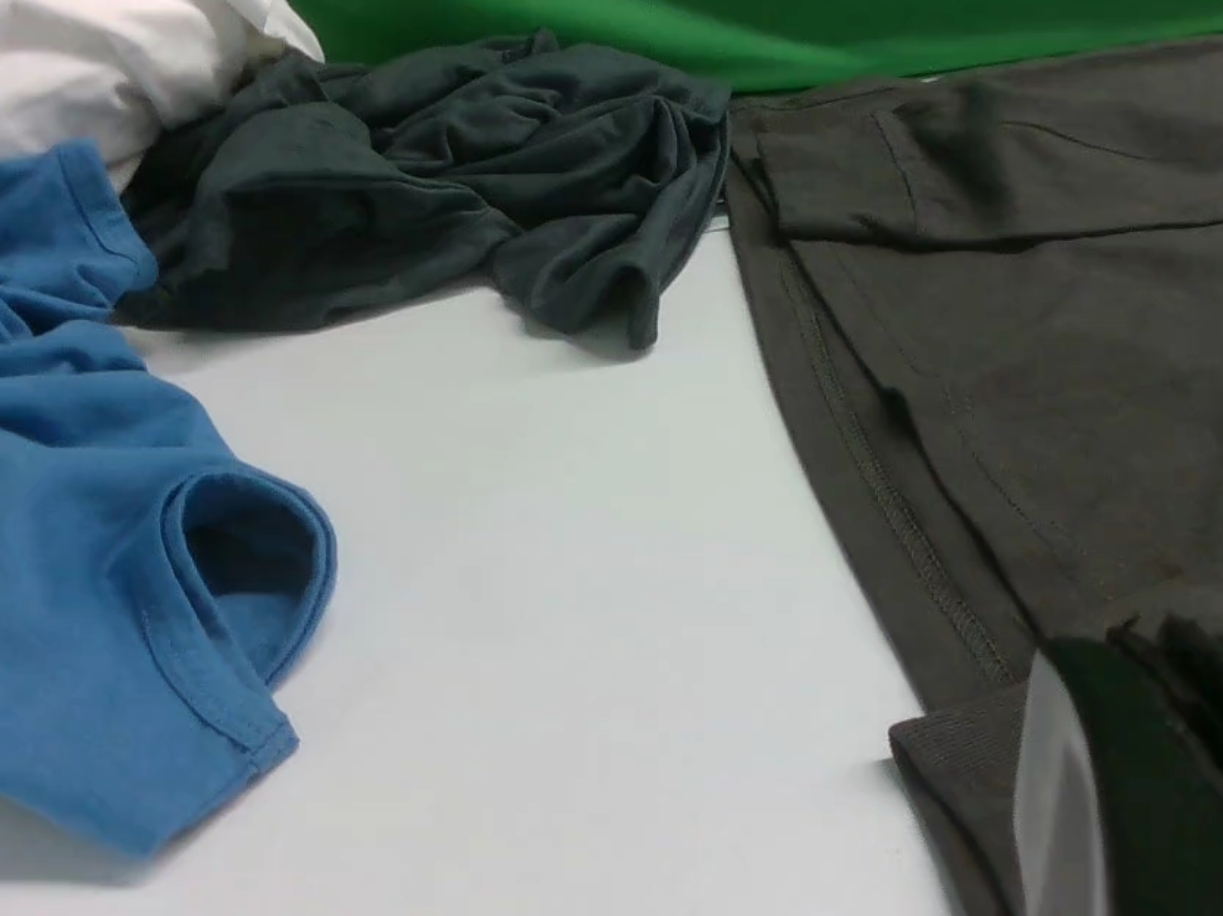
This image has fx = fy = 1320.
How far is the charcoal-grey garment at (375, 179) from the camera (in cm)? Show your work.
Real size ≈ 23.6 cm
Edges: (139, 170), (719, 194)
Size in pixels = √((719 − 139)² + (194 − 170)²) = 580 px
Distance from the camera = focal length × real size / size in pixels = 1320 × 23.6 / 580 = 53.7 cm
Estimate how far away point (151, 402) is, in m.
0.424
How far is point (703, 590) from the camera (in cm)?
36.7
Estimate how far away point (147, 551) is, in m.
0.352
